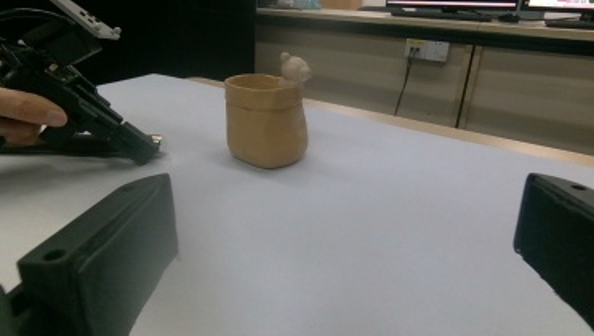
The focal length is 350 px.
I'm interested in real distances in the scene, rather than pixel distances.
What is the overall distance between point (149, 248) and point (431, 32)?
1.474 m

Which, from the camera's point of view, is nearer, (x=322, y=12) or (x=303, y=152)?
(x=303, y=152)

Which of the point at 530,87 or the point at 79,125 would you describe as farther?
the point at 530,87

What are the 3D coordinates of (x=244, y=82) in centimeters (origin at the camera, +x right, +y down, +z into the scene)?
(-5.5, -9.0, 36.8)

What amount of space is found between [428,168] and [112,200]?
32.4 cm

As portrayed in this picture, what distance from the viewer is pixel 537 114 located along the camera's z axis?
1.285 m

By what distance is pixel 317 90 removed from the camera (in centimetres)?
170.9

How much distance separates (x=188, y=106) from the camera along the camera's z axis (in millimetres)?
523

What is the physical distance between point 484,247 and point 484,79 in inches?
51.94

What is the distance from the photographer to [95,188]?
0.313 metres

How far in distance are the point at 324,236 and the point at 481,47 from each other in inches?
53.05

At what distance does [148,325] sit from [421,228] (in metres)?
0.191

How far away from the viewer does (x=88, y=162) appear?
0.357 metres

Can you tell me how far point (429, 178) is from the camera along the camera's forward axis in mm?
329

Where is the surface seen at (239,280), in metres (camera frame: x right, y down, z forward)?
(-0.035, 0.069, 0.215)

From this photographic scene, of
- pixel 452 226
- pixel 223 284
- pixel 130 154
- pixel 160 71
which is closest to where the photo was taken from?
pixel 223 284

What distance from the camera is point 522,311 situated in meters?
0.190

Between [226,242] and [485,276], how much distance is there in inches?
6.76

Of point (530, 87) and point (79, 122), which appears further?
point (530, 87)

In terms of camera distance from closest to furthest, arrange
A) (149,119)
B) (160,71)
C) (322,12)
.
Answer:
1. (149,119)
2. (160,71)
3. (322,12)

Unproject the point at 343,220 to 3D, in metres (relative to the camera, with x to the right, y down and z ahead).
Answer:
(0.036, 0.040, 0.269)

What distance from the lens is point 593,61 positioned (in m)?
1.126

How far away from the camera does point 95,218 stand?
0.065 meters
